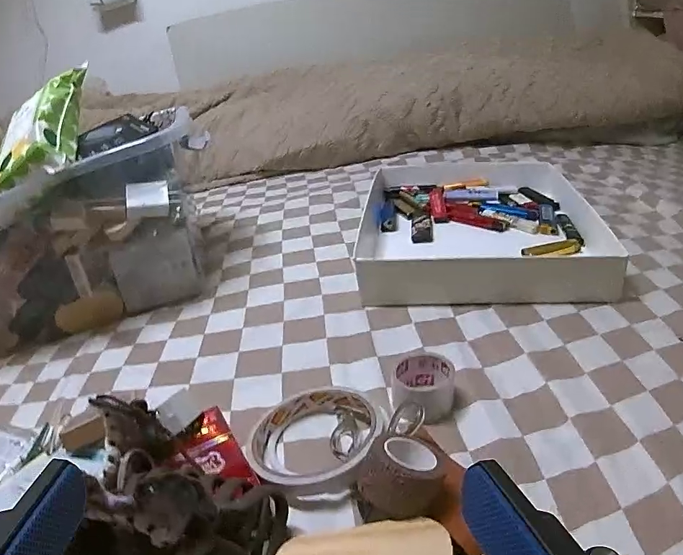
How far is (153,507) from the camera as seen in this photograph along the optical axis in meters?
0.154

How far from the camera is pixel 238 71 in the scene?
1.093 m

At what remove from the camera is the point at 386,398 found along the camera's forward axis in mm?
311

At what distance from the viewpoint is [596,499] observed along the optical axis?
20.4 cm

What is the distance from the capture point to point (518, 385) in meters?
0.303

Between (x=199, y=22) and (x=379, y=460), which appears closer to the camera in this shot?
(x=379, y=460)

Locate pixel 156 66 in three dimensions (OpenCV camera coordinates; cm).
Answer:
(-48.2, -60.3, 106.1)

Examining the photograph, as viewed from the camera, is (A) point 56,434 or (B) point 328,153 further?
(B) point 328,153

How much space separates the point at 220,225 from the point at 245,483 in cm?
53.0

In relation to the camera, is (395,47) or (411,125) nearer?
(411,125)

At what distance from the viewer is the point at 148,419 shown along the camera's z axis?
244 millimetres

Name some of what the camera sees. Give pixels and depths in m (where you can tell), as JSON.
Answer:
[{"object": "full clear plastic bin", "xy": [69, 243]}, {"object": "green packet", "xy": [42, 127], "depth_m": 0.361}]

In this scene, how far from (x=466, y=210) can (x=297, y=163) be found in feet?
1.386

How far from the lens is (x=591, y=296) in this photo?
1.235 ft

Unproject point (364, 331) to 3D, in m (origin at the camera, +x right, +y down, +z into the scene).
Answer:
(0.020, 0.047, 0.392)

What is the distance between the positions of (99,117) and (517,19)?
3.772 feet

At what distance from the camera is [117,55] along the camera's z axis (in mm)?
1029

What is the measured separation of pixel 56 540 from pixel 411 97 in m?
0.898
